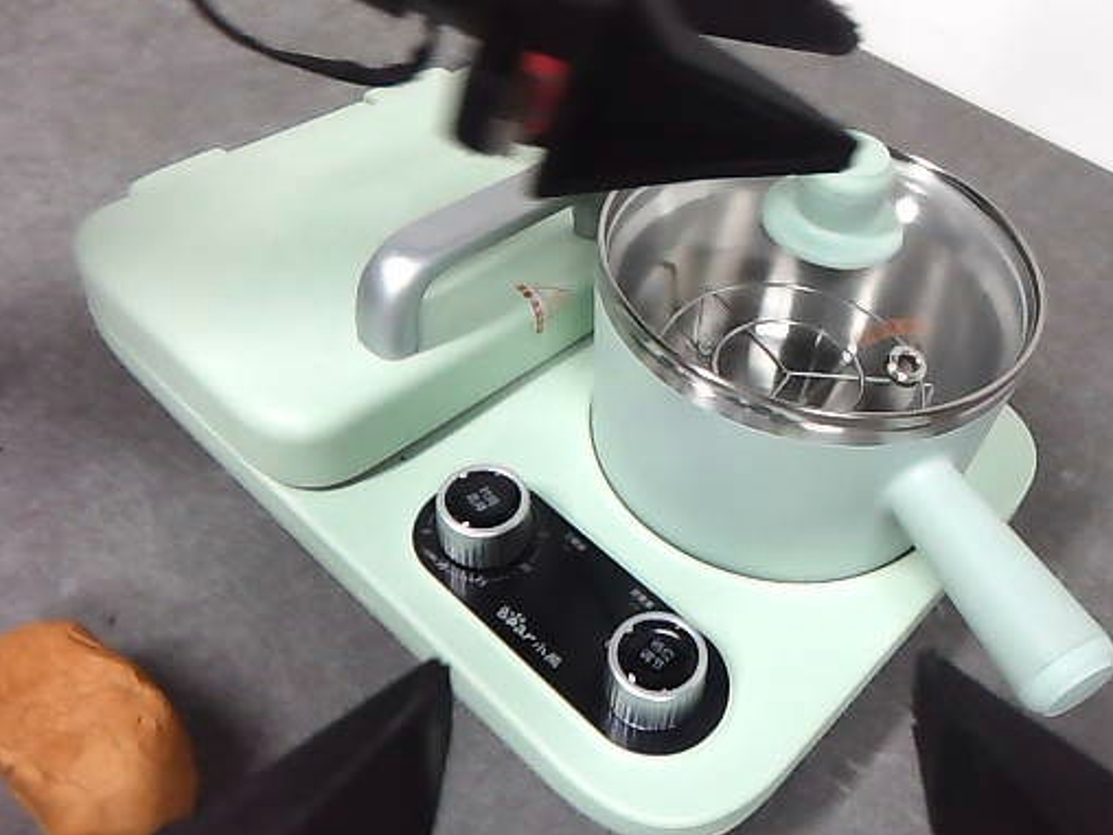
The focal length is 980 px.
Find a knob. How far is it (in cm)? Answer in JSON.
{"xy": [656, 654], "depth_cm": 31.8}
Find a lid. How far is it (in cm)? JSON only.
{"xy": [862, 303], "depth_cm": 39.0}
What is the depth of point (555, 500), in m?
0.378
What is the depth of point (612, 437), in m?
0.366
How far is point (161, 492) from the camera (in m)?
0.423
